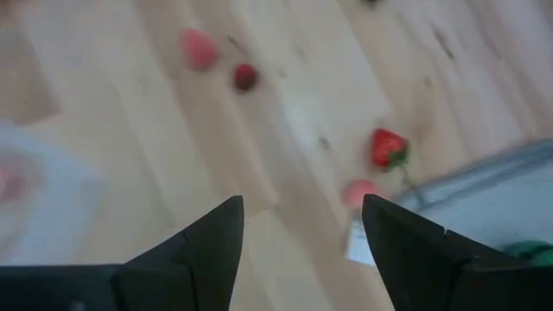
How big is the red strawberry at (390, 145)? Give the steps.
Actual span ≈ 3.3 cm
Edges: (390, 131), (390, 168)
Span in pixels = 168 - 131 = 37 px
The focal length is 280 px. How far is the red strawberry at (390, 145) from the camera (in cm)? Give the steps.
Depth = focal length * actual span / span in pixels = 280 * 3.3 / 37 = 25.0 cm
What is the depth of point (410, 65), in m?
0.272
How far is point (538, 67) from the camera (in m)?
0.288
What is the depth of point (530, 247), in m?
0.227
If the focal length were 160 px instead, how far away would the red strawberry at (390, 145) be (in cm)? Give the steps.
Depth = focal length * actual span / span in pixels = 160 * 3.3 / 37 = 14.3 cm
